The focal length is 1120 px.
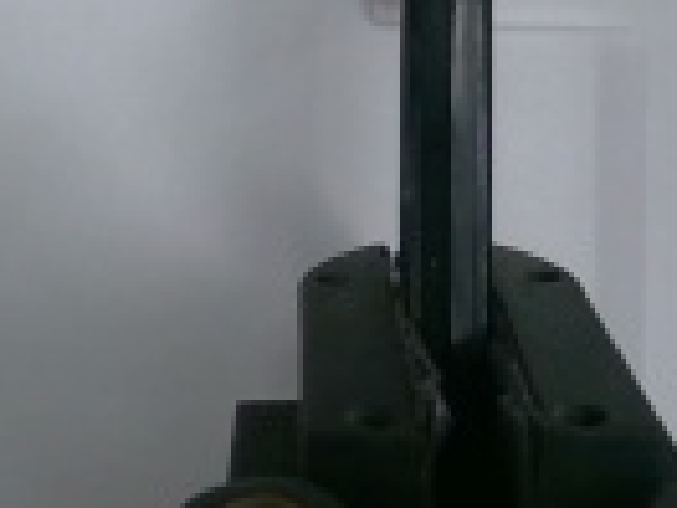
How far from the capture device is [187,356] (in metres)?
0.19

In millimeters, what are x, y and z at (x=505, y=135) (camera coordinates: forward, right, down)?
(192, 29, -20)

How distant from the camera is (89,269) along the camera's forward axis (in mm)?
184

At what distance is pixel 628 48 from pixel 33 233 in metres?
0.11

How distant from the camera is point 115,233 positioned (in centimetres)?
18.4

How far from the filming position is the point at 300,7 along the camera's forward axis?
0.18 metres

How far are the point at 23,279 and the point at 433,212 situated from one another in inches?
4.28

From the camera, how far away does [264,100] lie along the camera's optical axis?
185 mm

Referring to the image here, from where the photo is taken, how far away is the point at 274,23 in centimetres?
18.4

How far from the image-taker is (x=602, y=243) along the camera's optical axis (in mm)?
194

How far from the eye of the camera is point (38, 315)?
0.603ft

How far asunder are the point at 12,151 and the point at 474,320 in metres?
0.11

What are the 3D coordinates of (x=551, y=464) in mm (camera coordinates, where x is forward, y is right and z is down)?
(78, 15, 15)

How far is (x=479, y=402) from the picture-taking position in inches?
3.62

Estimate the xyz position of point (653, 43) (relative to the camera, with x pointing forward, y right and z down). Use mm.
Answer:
(194, 55, -36)
